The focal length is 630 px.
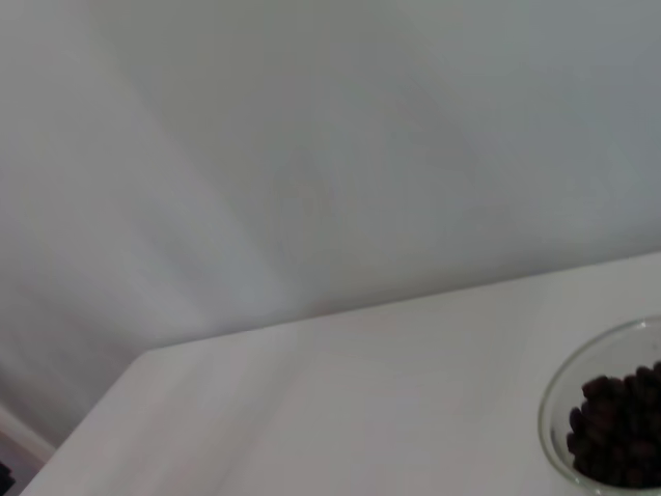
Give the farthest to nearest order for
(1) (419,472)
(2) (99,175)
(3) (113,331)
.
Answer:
(3) (113,331)
(2) (99,175)
(1) (419,472)

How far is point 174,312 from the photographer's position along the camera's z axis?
807mm

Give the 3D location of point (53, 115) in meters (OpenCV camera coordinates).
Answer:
(-0.275, -0.131, 0.633)

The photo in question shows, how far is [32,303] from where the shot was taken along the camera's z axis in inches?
38.46

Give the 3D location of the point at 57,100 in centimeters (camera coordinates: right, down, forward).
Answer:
(-26.2, -14.2, 61.3)

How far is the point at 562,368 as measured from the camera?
0.910 ft

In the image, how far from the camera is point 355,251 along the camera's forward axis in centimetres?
57.0

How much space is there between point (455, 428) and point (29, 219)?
0.624 m

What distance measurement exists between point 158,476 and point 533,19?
1.719ft

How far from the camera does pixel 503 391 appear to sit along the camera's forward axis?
404 millimetres

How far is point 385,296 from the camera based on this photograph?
59.3 cm

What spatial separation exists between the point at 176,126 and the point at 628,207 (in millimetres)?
372

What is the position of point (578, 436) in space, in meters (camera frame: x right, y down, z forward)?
(0.097, 0.074, 0.248)

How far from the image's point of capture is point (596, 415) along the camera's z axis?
0.247m

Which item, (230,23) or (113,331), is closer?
(230,23)

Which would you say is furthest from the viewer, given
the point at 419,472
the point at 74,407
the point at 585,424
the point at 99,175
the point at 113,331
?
the point at 74,407

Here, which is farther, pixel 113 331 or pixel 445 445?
pixel 113 331

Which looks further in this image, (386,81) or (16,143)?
(16,143)

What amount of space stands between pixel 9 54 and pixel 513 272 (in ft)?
1.630

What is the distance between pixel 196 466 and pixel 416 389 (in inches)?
9.64

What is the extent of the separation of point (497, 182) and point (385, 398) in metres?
0.182

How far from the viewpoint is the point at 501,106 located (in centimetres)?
40.7

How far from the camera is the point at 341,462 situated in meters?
0.454
